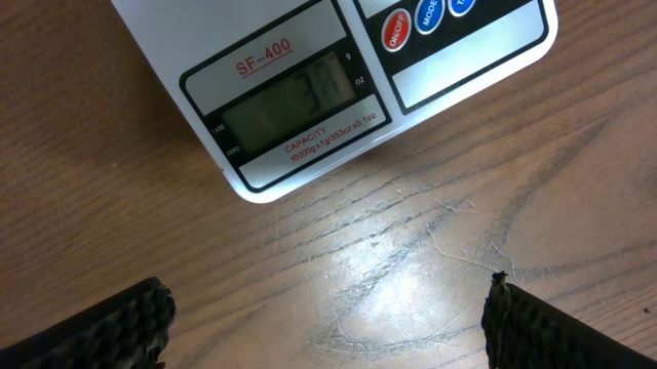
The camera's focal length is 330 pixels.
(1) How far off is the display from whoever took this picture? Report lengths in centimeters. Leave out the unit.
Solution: 14
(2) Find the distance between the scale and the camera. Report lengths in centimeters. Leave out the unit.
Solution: 13
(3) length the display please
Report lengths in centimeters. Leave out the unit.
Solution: 5
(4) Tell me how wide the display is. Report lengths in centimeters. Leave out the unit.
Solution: 2
